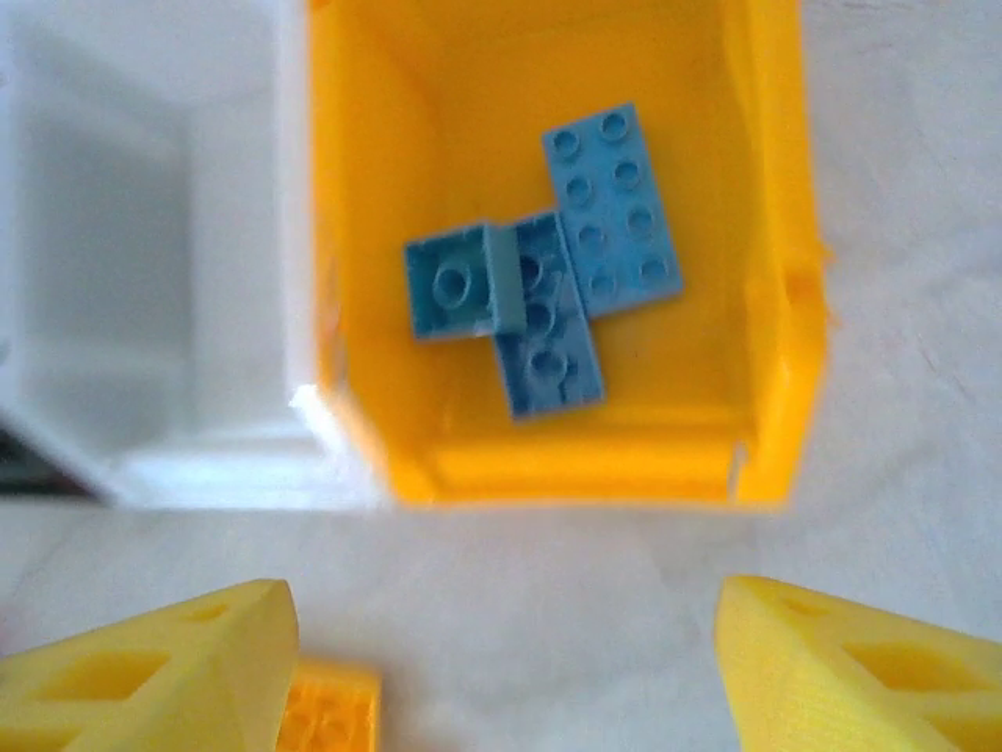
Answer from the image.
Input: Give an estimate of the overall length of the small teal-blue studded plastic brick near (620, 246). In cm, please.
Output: ~6.3 cm.
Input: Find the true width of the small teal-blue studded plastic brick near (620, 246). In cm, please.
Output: ~3.1 cm.
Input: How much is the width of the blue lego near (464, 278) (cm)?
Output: ~3.5 cm.
